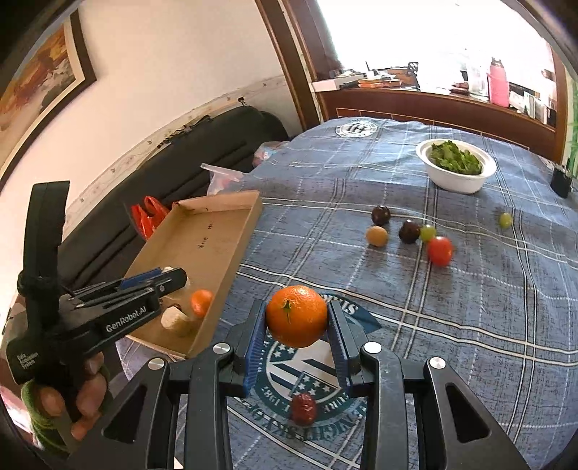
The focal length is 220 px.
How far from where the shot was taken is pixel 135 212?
35.29 inches

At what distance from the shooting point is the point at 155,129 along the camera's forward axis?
1042 mm

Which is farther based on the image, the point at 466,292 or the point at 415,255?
the point at 415,255

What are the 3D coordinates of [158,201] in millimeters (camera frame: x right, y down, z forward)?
(-685, -238, 952)

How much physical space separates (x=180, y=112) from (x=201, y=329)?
1.43 metres

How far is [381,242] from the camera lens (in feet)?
0.86

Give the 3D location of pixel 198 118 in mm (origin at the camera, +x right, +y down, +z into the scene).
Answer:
(-615, -834, 1157)

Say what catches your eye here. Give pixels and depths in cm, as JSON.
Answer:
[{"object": "red tomato", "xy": [440, 250], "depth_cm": 21.1}, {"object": "orange", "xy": [297, 315], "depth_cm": 10.5}, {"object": "worktop", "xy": [469, 307], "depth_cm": 17.4}, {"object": "tan ball", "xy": [376, 236], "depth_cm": 26.3}, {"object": "dark red date", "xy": [303, 408], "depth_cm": 15.2}, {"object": "green grape", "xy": [427, 233], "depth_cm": 24.1}]

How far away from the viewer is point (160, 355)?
233 millimetres

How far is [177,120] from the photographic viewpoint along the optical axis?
109.7cm

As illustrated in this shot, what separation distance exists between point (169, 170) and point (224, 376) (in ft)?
4.12

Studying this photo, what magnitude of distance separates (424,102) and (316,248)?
2.506 ft

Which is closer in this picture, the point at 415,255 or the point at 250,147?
the point at 415,255

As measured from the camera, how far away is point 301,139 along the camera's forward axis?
606mm

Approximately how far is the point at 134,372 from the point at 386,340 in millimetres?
331

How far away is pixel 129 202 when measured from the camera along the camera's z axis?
942mm

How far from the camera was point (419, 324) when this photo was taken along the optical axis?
187 mm

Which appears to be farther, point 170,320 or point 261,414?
point 170,320
